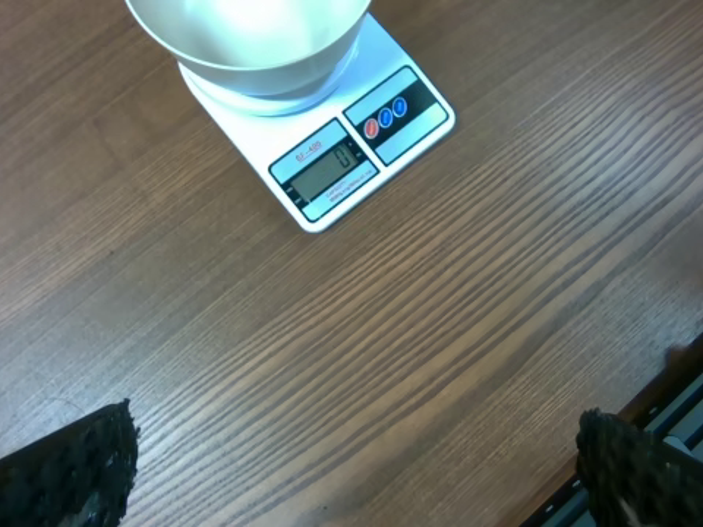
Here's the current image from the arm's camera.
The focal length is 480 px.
Prompt: checking depth order, the spot at (264, 84) or the spot at (286, 262) nearer the camera? Use a full sentence.
Response: The spot at (264, 84) and the spot at (286, 262) differ in depth, and the closer of them is the spot at (264, 84).

Prompt: Work out how far the spot at (352, 62) is from the camera's viewpoint. Use a full sentence.
Response: In this image, the depth of the spot at (352, 62) is roughly 372 millimetres.

Prompt: How far is the spot at (390, 256) from me, looking through this camera? Use a full sentence.
Response: From the lens, the spot at (390, 256) is about 371 millimetres away.

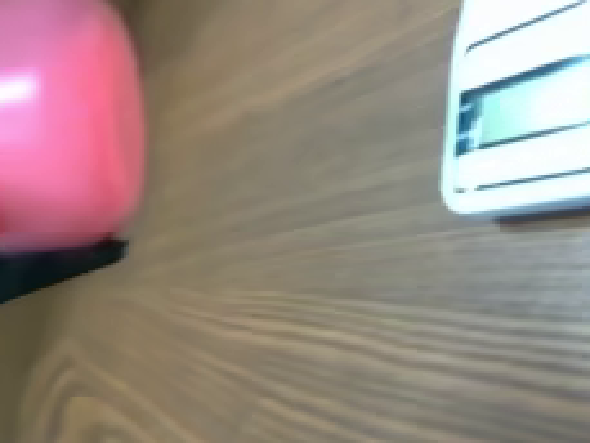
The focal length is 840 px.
Prompt: checking depth order, the spot at (423, 119) or the spot at (83, 83) nearer the camera? Use a full sentence.
Response: The spot at (423, 119) and the spot at (83, 83) differ in depth, and the closer of them is the spot at (83, 83).

Prompt: Work out how far the spot at (83, 421) is from the camera's viewpoint. Use a full sentence.
Response: In this image, the depth of the spot at (83, 421) is roughly 680 millimetres.

Prompt: How far is the spot at (508, 155) from me, looking through this camera? Use a full sentence.
Response: From the lens, the spot at (508, 155) is about 299 millimetres away.

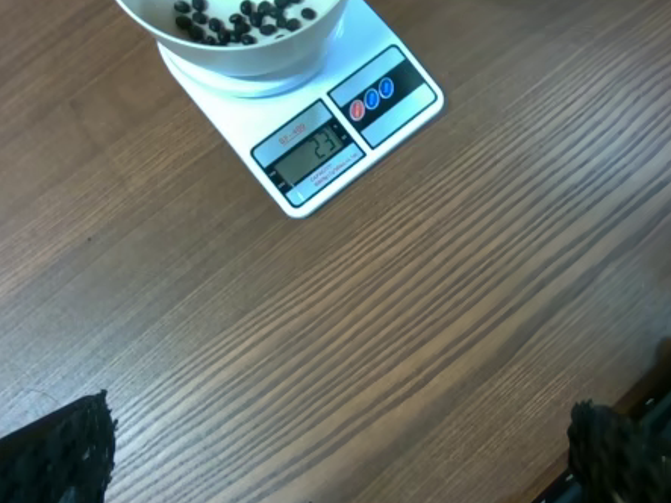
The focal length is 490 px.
Prompt: Work out how far the spot at (467, 450) is from the camera's viewpoint. Use a full sentence.
Response: In this image, the depth of the spot at (467, 450) is roughly 346 millimetres.

Prompt: How far is the spot at (196, 329) from me, looking through this camera? Use a full sentence.
Response: From the lens, the spot at (196, 329) is about 361 millimetres away.

